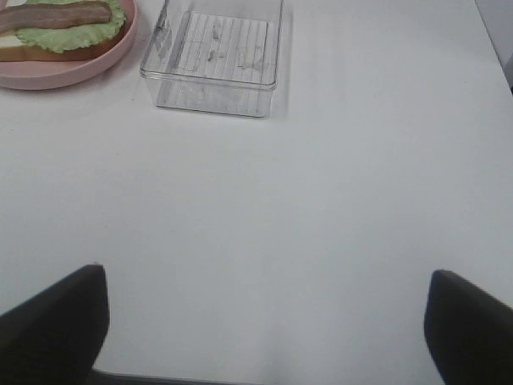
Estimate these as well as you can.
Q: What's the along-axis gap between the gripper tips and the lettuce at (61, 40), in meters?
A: about 0.378 meters
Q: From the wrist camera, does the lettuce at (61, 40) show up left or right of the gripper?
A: left
